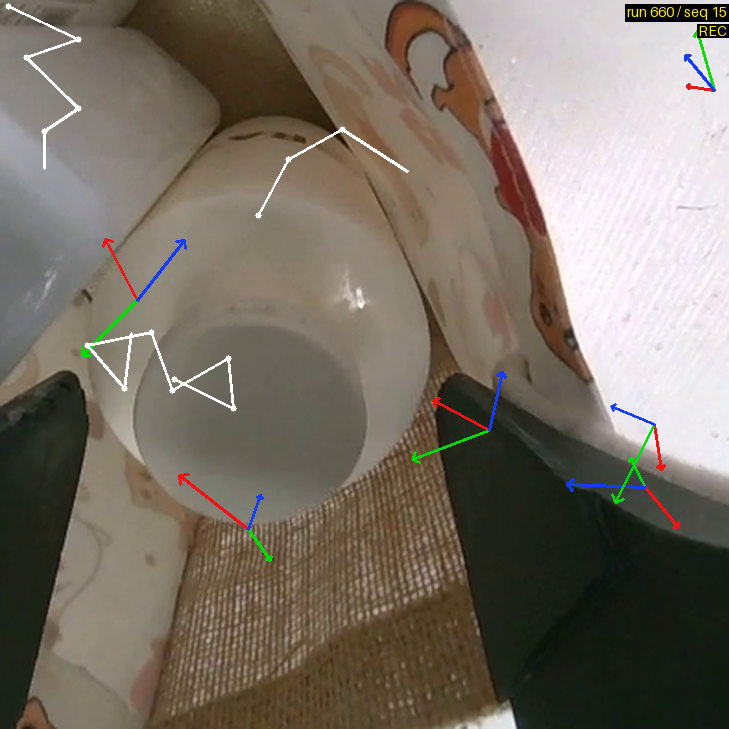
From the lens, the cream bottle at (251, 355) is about twelve centimetres away.
